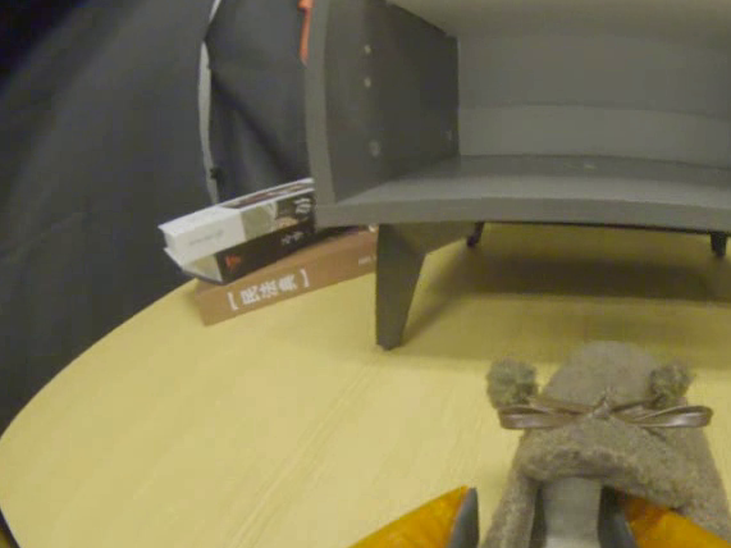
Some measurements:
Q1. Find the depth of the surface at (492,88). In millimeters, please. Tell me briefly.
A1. The surface at (492,88) appears at a camera distance of 422 mm.

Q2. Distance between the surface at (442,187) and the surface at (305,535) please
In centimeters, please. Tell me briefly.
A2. The real-world distance between the surface at (442,187) and the surface at (305,535) is approximately 22.8 cm.

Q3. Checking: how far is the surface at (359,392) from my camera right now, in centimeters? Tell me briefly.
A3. Along the camera's viewing axis, the surface at (359,392) is 26.7 cm out.

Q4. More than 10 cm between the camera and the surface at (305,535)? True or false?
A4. true

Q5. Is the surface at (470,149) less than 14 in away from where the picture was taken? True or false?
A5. false

